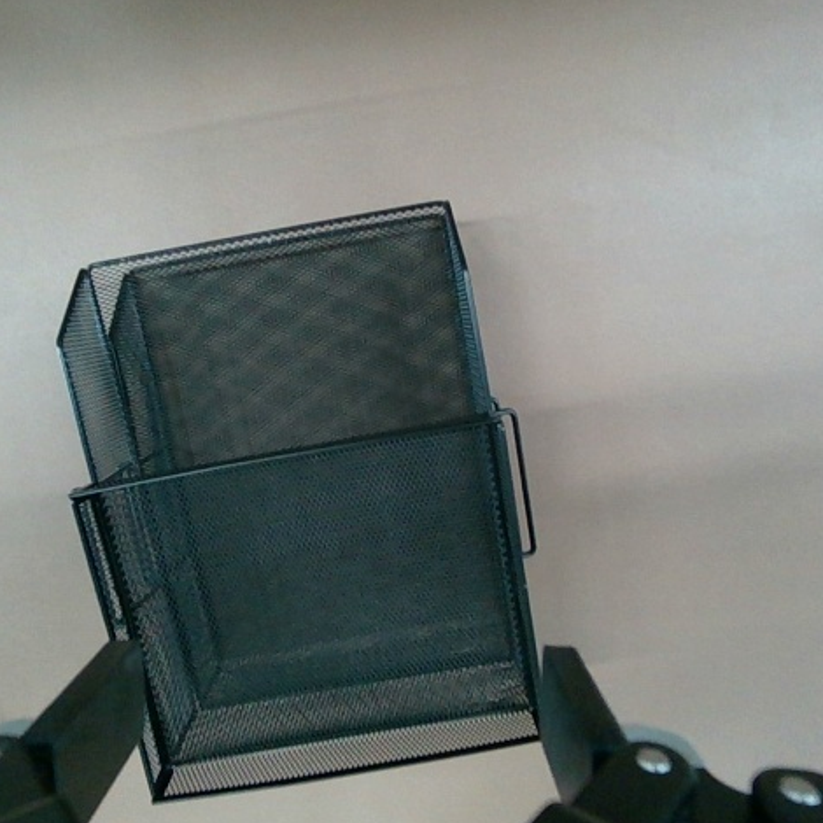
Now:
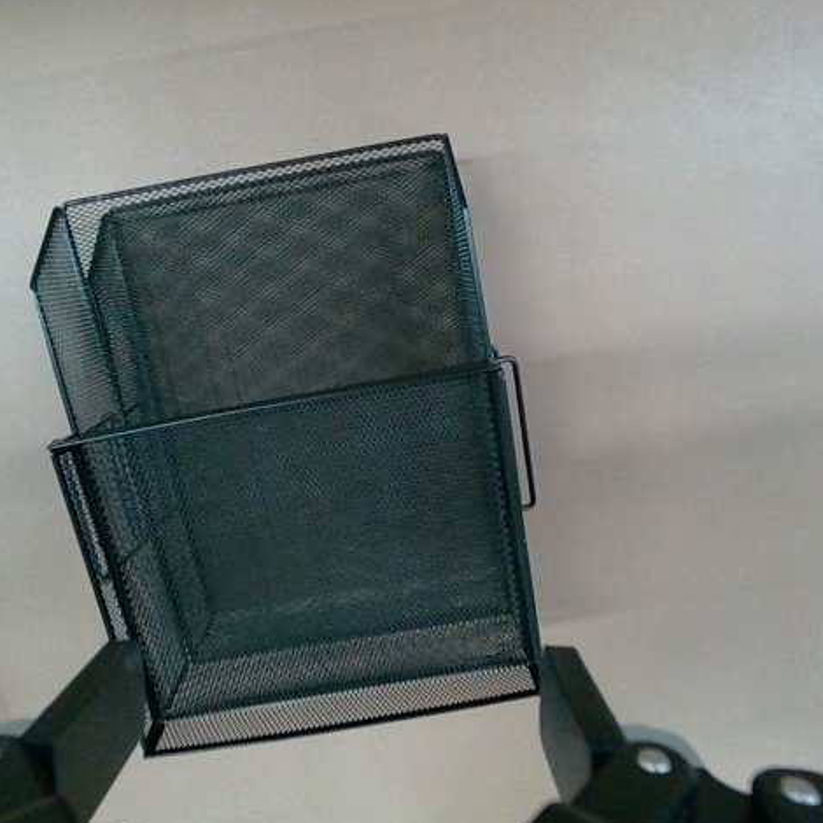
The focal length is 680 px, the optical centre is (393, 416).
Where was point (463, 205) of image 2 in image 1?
[463, 267]
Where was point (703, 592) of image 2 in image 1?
[704, 638]
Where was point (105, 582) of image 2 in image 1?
[119, 626]
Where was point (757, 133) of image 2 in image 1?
[741, 197]
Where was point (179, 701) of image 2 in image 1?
[188, 747]
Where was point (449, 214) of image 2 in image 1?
[450, 272]
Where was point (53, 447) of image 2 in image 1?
[73, 496]
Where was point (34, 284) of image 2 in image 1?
[60, 341]
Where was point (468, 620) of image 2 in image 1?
[472, 666]
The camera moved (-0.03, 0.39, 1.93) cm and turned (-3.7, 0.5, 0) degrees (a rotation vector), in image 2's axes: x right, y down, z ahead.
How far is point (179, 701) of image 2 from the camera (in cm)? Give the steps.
Same point in image 1: (188, 747)
Lens distortion: small
With the camera's turn undone = (188, 747) rotated by (3.7, -0.5, 0) degrees = (187, 695)
Shift in x = 187 - 179 = 8 px, too small to triangulate
Depth: about 44.2 cm
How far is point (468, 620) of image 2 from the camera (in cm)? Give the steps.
Same point in image 1: (472, 666)
Lens distortion: small
With the camera's turn undone = (472, 666) rotated by (3.7, -0.5, 0) degrees = (464, 617)
Shift in x = 464 - 468 = -4 px, too small to triangulate
Depth: about 49.3 cm
